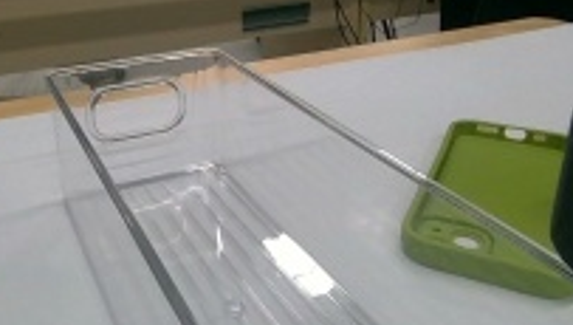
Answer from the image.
pixel (218, 80) or pixel (512, 100) nearer to camera
Use a full sentence. -> Between pixel (218, 80) and pixel (512, 100), the one closer to the camera is pixel (218, 80).
Would you say pixel (29, 120) is behind pixel (184, 108), depth-wise, from the camera's view? Write 1 for yes and 0 for no. -> 1
How far does pixel (337, 91) lie from the point of view of this shot in inches? Use a full sentence. -> The depth of pixel (337, 91) is 19.4 inches.
